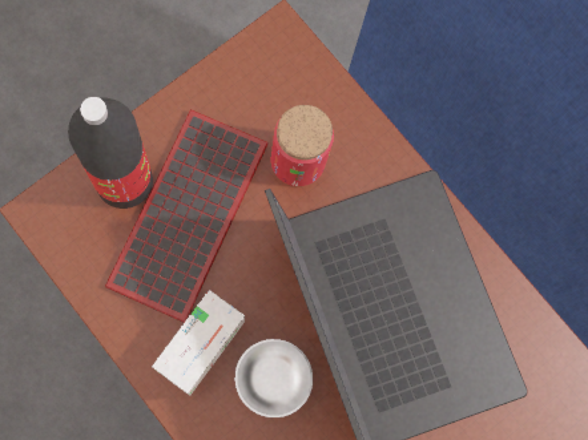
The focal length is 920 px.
[request] Find the depth of the keyboard at (x=186, y=216). Give it in m.
[reply] around 1.37 m
[request] What distance separates the laptop at (x=399, y=311) from the bowl at (x=273, y=378) in m?
[reply] around 0.21 m
[request] The bowl at (x=273, y=378) is how far from the camera in m?
[reply] around 1.33 m
[request] What distance separates the surface at (x=147, y=201) from the keyboard at (x=186, y=216) in m?
[reply] around 0.06 m
[request] distance from camera to the laptop at (x=399, y=311) in m?
[reply] around 1.36 m
